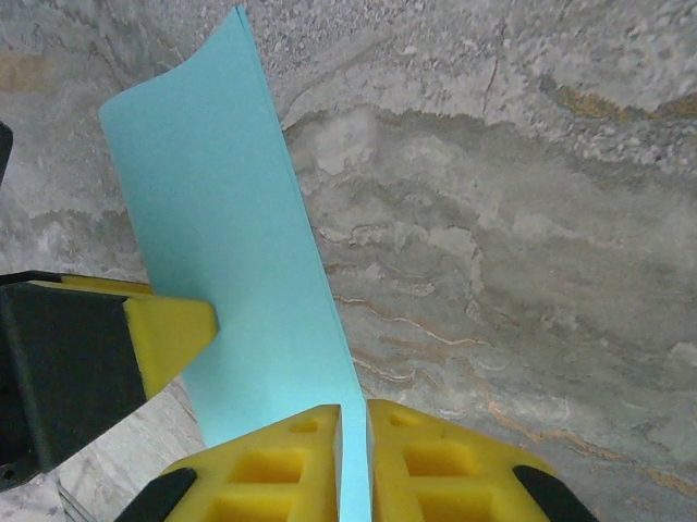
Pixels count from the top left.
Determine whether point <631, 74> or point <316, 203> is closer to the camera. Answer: Point <631, 74>.
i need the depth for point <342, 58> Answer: About 11.4 cm.
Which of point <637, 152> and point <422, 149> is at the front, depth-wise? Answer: Point <637, 152>.
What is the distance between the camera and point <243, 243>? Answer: About 16.4 cm.
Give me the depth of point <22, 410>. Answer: About 12.9 cm.
